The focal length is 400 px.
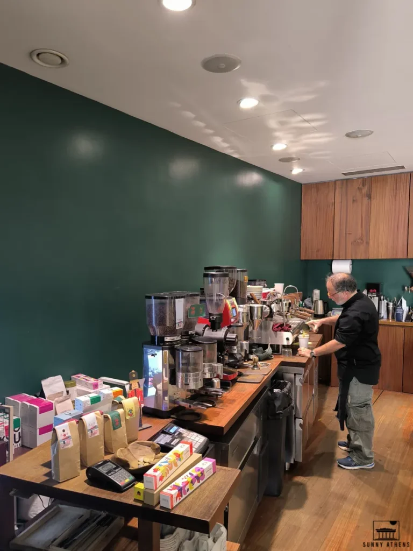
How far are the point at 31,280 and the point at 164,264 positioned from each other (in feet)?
3.86

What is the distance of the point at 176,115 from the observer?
2764mm

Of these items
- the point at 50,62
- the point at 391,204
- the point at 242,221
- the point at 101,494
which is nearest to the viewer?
the point at 101,494

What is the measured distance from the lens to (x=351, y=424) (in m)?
3.28

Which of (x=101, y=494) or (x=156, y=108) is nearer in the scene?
(x=101, y=494)

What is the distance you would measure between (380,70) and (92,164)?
1704 mm

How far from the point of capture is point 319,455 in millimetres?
3502

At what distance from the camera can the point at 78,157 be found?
233 centimetres

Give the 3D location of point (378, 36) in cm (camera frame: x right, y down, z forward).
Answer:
(77, -107, 178)

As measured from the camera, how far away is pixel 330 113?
2.77 metres

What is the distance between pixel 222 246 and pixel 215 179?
0.64 m

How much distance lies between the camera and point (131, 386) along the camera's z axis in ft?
6.70

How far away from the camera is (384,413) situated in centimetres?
442

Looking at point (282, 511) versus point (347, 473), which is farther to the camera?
point (347, 473)

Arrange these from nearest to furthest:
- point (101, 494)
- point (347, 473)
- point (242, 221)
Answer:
point (101, 494) → point (347, 473) → point (242, 221)

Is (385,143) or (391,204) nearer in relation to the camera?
(385,143)

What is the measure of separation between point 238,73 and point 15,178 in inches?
50.7

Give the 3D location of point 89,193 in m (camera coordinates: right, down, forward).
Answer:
(-0.71, -0.49, 2.41)

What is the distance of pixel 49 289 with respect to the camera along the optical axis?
218 centimetres

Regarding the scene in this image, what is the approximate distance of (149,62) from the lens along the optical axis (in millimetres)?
2012

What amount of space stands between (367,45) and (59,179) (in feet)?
5.60

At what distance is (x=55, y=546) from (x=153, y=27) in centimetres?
204

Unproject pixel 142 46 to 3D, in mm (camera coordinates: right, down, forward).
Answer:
(-301, -1073, 1856)
